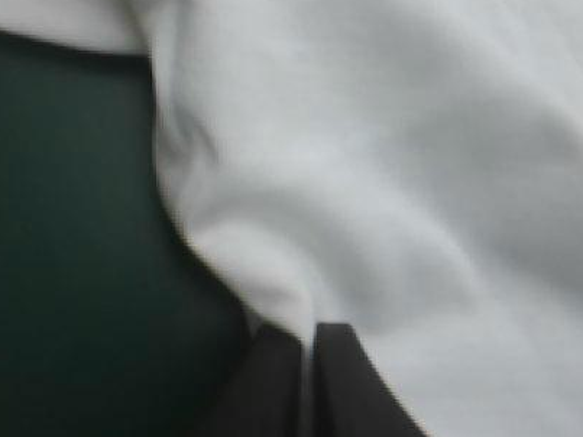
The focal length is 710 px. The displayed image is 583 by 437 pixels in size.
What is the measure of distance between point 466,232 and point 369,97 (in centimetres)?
3.3

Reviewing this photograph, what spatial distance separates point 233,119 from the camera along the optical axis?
0.131m

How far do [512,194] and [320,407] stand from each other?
6.6 centimetres

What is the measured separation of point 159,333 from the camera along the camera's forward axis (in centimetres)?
13.0

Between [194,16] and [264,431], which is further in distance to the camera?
[194,16]

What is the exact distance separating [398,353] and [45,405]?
0.206 feet

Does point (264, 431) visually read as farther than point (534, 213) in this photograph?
No

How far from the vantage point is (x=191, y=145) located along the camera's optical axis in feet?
0.431

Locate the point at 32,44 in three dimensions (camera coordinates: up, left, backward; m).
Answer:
(0.032, 0.048, -0.133)

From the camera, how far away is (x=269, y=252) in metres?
0.131

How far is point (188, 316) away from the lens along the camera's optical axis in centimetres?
13.2

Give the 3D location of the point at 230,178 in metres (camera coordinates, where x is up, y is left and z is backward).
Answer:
(0.007, 0.011, -0.130)

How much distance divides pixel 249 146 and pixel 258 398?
0.053m

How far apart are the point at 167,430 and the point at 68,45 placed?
73 millimetres

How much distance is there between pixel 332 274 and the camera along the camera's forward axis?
5.24 inches

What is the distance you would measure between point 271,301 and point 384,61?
0.171 feet

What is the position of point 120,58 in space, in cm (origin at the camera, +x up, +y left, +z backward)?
(3.1, 3.2, -13.6)

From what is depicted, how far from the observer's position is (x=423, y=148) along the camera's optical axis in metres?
0.141

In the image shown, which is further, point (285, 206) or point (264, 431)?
point (285, 206)

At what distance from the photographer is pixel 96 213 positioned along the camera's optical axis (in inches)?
5.15

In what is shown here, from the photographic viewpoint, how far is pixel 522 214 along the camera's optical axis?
0.142 m
